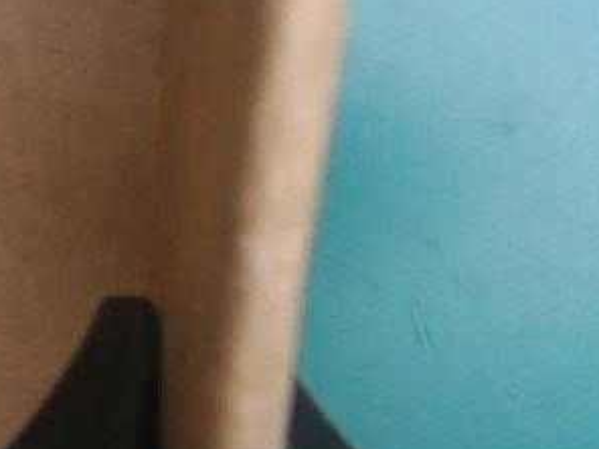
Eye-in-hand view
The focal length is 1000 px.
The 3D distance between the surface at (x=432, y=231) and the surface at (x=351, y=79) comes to 2.8 cm.
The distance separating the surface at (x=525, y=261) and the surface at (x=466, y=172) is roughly 1.8 cm.
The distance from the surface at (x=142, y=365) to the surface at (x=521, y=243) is 8.4 cm.
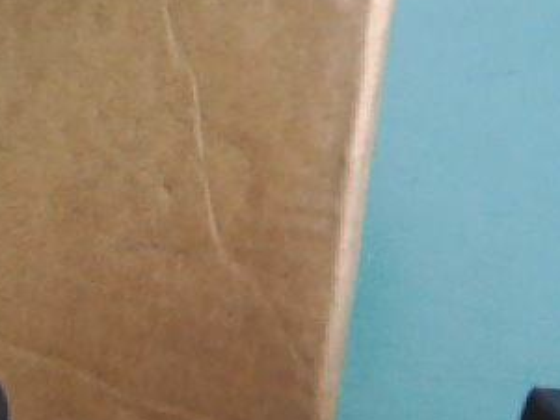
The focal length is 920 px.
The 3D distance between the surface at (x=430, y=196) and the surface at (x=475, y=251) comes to 1.9 cm.
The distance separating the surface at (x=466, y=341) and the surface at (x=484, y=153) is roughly 5.0 cm.
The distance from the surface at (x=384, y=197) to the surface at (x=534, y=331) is 5.4 cm.
